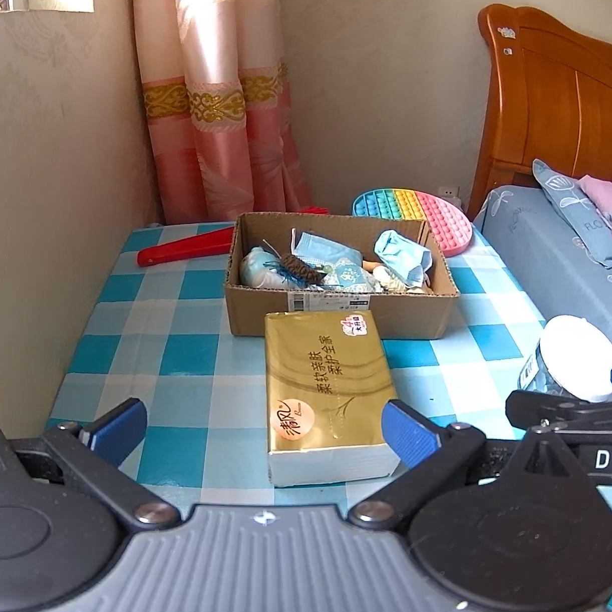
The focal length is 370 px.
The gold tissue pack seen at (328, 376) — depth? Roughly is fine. ~265 mm.
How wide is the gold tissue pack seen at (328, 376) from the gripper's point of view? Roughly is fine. ~92 mm.
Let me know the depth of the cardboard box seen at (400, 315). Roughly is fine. ~342 mm.
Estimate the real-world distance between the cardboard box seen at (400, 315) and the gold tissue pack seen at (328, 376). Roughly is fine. ~122 mm.
